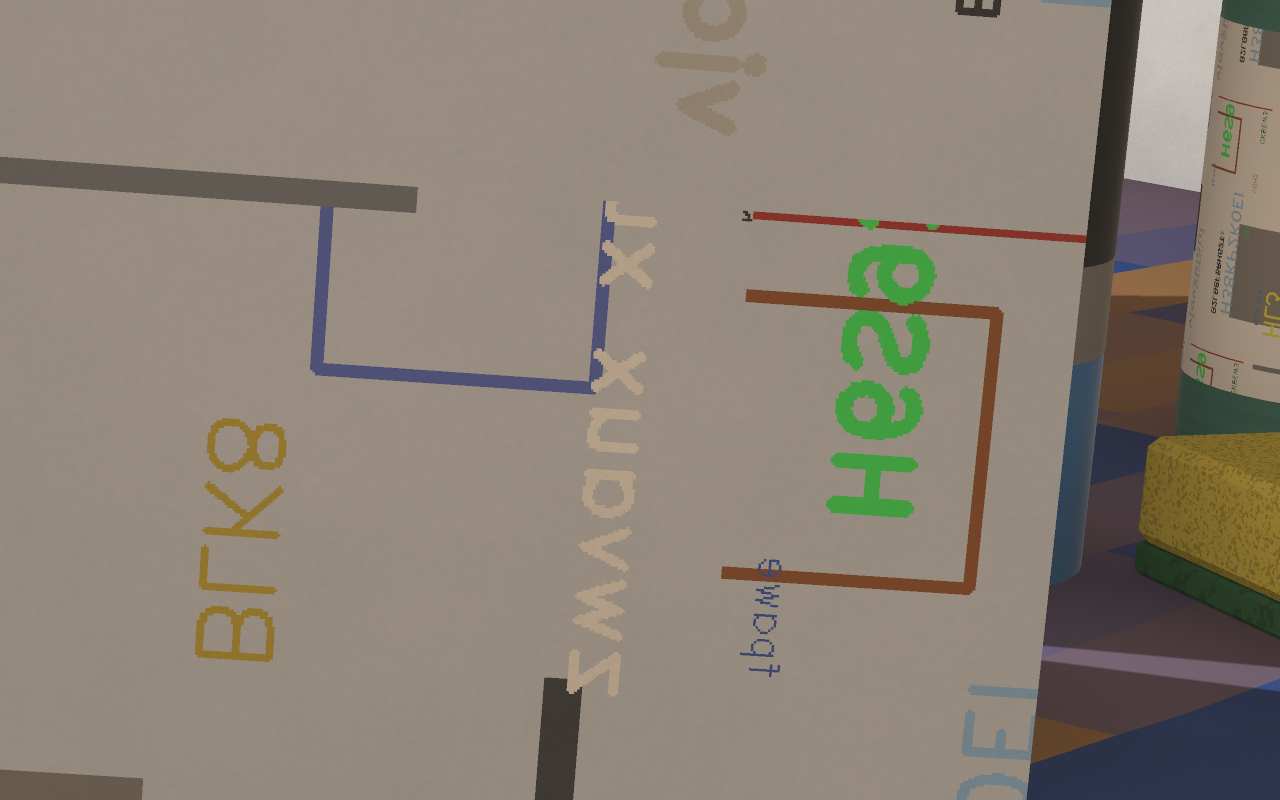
How far is it from pixel x=726, y=612 over to pixel x=761, y=529? Answer in inches. -> 0.4
If I'm looking through this camera, how far away is pixel x=886, y=380? Answer in inches. -> 15.3
how far apart pixel x=886, y=380 and pixel x=541, y=483
Answer in inches. -> 1.4
Give me the depth of pixel x=761, y=529. Answer in inches. -> 15.4
